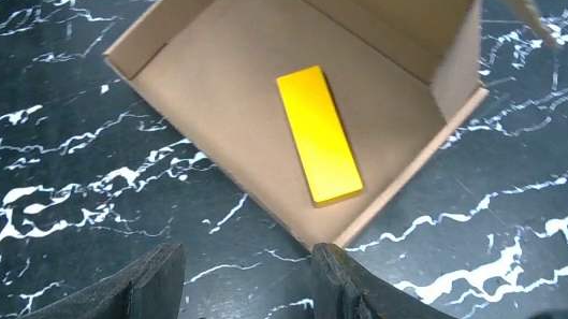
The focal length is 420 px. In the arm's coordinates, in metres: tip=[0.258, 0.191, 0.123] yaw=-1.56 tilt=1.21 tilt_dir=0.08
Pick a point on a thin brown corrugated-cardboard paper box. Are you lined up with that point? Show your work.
Thin brown corrugated-cardboard paper box: pixel (381, 13)
Going straight down, the gripper lands at: (280, 290)
Offset right in the picture ≈ 0.068 m
Offset up in the picture ≈ 0.153 m
Picture right, in the arm's axes = (cos(yaw), sin(yaw)) = (cos(-1.56), sin(-1.56)) = (0.011, -1.000)
Picture up, in the arm's axes = (-sin(yaw), cos(yaw)) = (1.000, 0.011)
Move = offset right · picture right + offset up · picture up = 0.068 · (0.011, -1.000) + 0.153 · (1.000, 0.011) = (0.154, -0.066) m
Goal = tip + move = (0.258, 0.191) + (0.154, -0.066) = (0.412, 0.125) m
Distance to move = √(0.154² + (-0.066)²) = 0.168 m
Lined up (within 0.02 m)? 0.168 ≥ 0.02, so no
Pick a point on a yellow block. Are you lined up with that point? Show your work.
Yellow block: pixel (329, 165)
Going straight down, the gripper lands at: (280, 290)
Offset right in the picture ≈ 0.032 m
Offset up in the picture ≈ 0.069 m
Picture right, in the arm's axes = (cos(yaw), sin(yaw)) = (cos(-1.56), sin(-1.56)) = (0.011, -1.000)
Picture up, in the arm's axes = (-sin(yaw), cos(yaw)) = (1.000, 0.011)
Move = offset right · picture right + offset up · picture up = 0.032 · (0.011, -1.000) + 0.069 · (1.000, 0.011) = (0.069, -0.031) m
Goal = tip + move = (0.258, 0.191) + (0.069, -0.031) = (0.327, 0.160) m
Distance to move = √(0.069² + (-0.031)²) = 0.076 m
Lined up (within 0.02 m)? 0.076 ≥ 0.02, so no
